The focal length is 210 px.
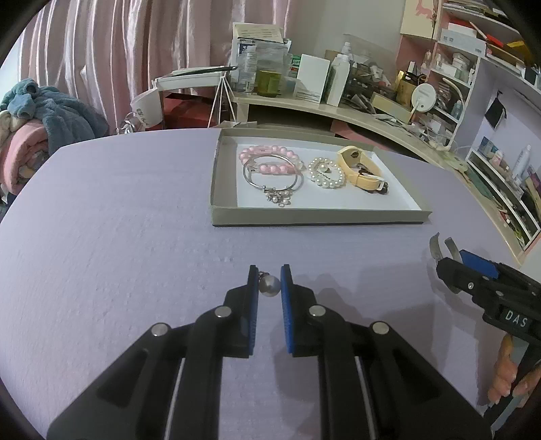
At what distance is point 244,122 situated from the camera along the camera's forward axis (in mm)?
620

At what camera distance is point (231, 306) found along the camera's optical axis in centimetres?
7.8

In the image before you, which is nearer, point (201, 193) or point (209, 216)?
point (209, 216)

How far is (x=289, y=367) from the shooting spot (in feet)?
0.398

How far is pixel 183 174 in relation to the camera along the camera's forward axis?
0.837 ft

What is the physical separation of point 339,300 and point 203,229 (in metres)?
0.144

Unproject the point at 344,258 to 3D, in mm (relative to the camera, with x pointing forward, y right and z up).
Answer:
(195, 75, -37)

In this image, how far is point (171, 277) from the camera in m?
0.157

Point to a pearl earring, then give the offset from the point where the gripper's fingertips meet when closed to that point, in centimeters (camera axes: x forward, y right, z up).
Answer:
(269, 286), offset (-1.1, 0.0, -0.4)

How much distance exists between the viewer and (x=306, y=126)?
0.724 metres

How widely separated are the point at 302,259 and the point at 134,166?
27.3 cm

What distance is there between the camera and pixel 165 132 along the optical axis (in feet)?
1.132

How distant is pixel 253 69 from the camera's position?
1.819 feet

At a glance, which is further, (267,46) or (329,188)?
(267,46)

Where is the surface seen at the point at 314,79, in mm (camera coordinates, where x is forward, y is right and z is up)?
(631, 166, 526)

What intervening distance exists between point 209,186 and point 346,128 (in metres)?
0.652

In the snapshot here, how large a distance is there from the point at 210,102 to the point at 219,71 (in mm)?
181

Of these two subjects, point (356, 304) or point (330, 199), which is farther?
point (330, 199)
